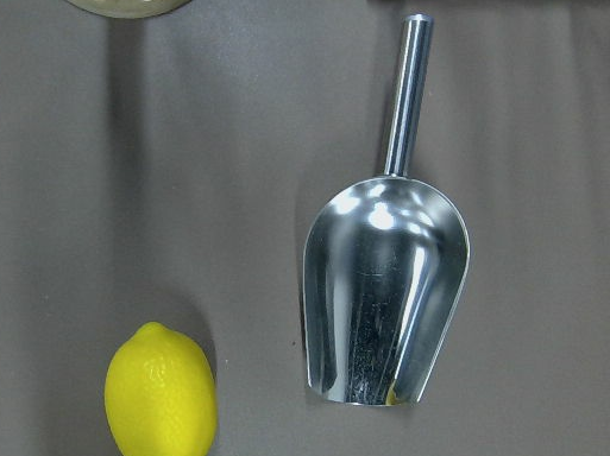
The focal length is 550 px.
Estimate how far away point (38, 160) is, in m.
0.367
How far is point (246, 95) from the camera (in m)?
0.369
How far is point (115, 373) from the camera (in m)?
0.312
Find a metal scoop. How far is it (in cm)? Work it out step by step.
Position in the image: (387, 252)
Edge pixels: (338, 194), (468, 238)
Size in pixels = √((468 − 338)² + (238 − 194)²) = 137 px
Actual size ≈ 8.0 cm
Depth = focal length × actual size / size in pixels = 550 × 8.0 / 137 = 32.1 cm
